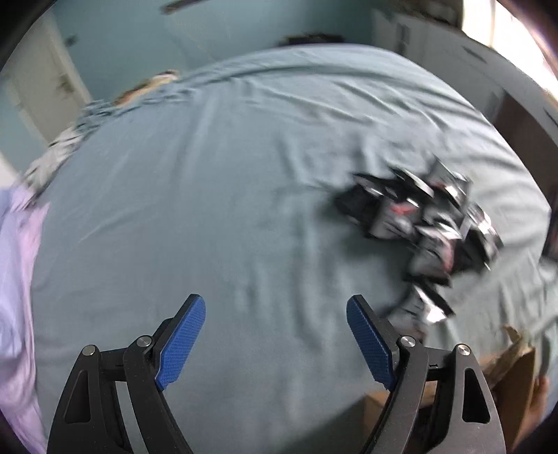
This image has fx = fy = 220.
Input: Is the spot at <130, 121> more than 90 centimetres from where the picture was taken?
Options: No | Yes
Output: No
Input: need distance the spot at <187, 184> to the spot at <282, 211>
Options: 28 centimetres | 15 centimetres | 8 centimetres
Output: 15 centimetres
Input: Tell me the distance from the viewpoint to the spot at <282, 211>.
Options: 46 centimetres | 89 centimetres | 172 centimetres | 24 centimetres
Output: 24 centimetres
